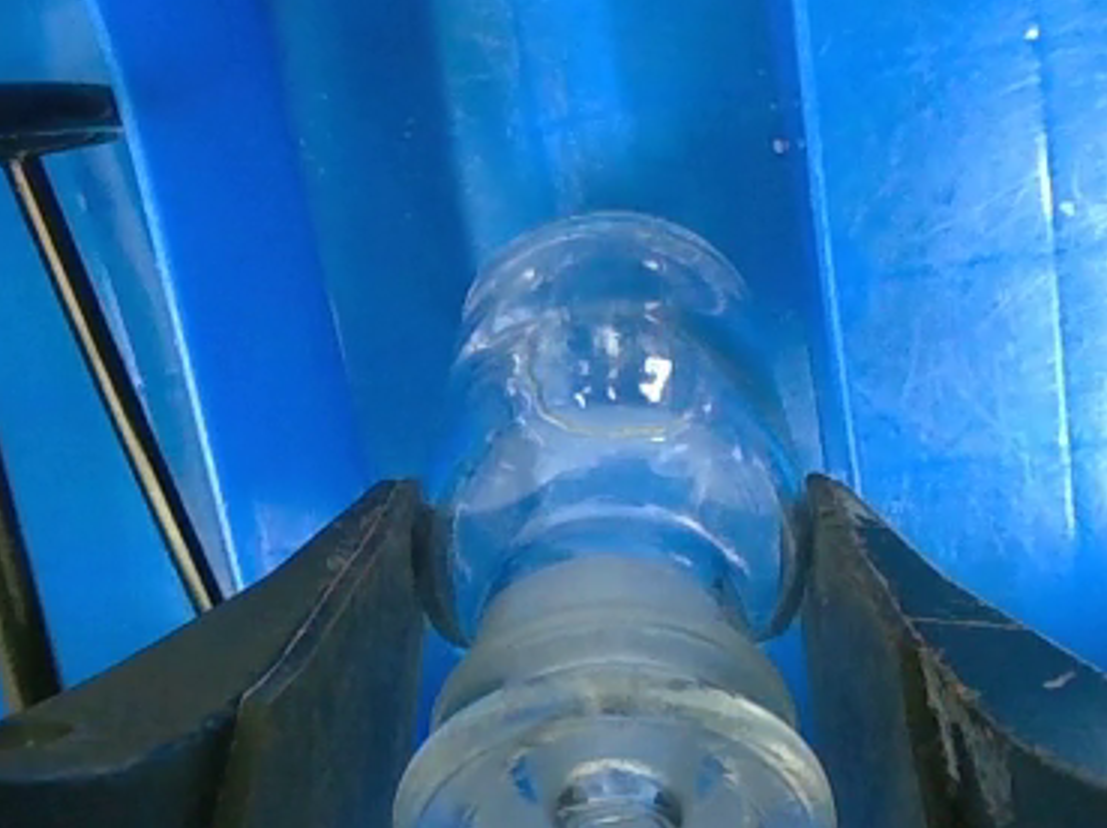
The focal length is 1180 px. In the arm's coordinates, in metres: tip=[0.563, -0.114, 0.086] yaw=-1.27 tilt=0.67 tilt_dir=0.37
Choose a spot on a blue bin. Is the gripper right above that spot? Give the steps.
Blue bin: at (1066, 7)
Going straight down, the gripper lands at: (613, 512)
Error right in the image ≈ 0.066 m
Error up in the image ≈ 0.065 m
Image right, in the arm's axes = (cos(yaw), sin(yaw)) = (cos(-1.27), sin(-1.27)) = (0.296, -0.955)
Image up, in the arm's axes = (-sin(yaw), cos(yaw)) = (0.955, 0.296)
Move = error right × image right + error up × image up = 0.066 × (0.296, -0.955) + 0.065 × (0.955, 0.296) = (0.082, -0.044) m
New position = tip + move = (0.563, -0.114) + (0.082, -0.044) = (0.645, -0.158) m
Length of the move = √(0.082² + (-0.044)²) = 0.093 m
Lined up (within 0.02 m)? 0.093 ≥ 0.02, so no
